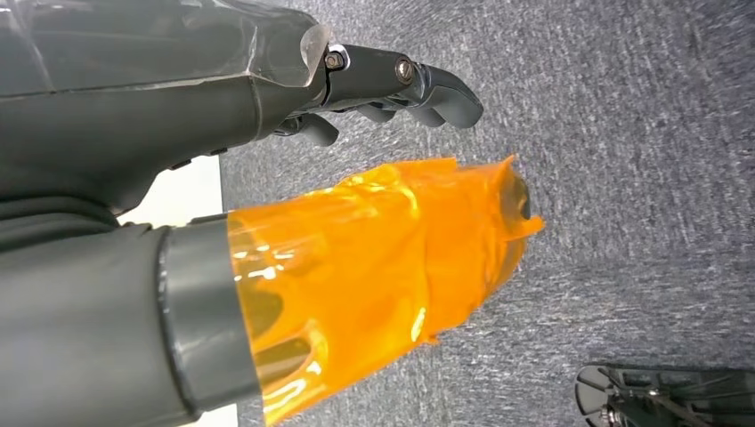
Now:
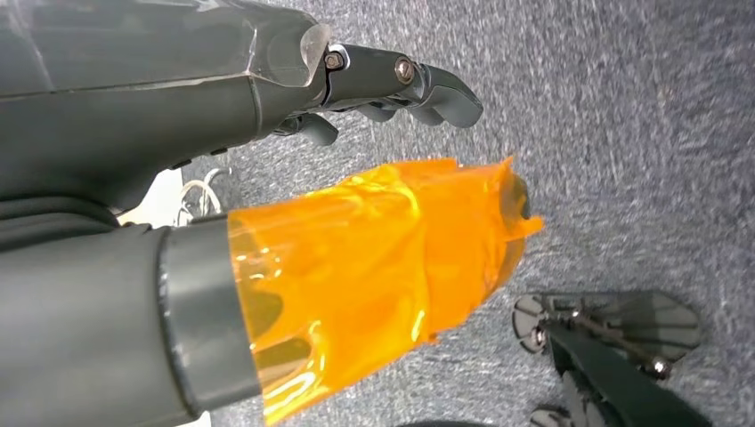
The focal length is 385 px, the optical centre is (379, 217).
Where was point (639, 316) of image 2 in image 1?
[731, 399]
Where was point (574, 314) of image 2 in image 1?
[651, 393]
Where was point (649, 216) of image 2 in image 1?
[731, 284]
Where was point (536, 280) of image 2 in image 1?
[600, 349]
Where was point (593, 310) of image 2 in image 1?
[672, 389]
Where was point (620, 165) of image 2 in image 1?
[690, 227]
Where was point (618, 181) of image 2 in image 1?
[690, 245]
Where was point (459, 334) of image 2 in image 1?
[514, 404]
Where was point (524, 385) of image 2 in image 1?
out of view
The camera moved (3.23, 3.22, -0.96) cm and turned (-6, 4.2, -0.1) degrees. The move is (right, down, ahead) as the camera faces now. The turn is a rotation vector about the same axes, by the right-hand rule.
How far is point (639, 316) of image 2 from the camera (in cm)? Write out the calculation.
Same point in image 1: (731, 399)
Lens distortion: small
Without the rotation = (731, 399) rotated by (6, -4.2, 0.1) degrees = (670, 343)
Disparity in x = 670 − 639 = 31 px
Pixels from centre = 670 − 379 = 291 px
Depth = (focal length × move right − pixels from centre × move ahead) ÷ disparity = (385 × 3.23 − 291 × (-0.96)) ÷ 31 = (1243.55 − (-279.36)) ÷ 31 = 1522.91 ÷ 31 = 49.1 cm
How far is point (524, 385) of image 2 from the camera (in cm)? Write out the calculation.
Same point in image 1: out of view, so can't triangulate
Depth ≈ 60.7 cm
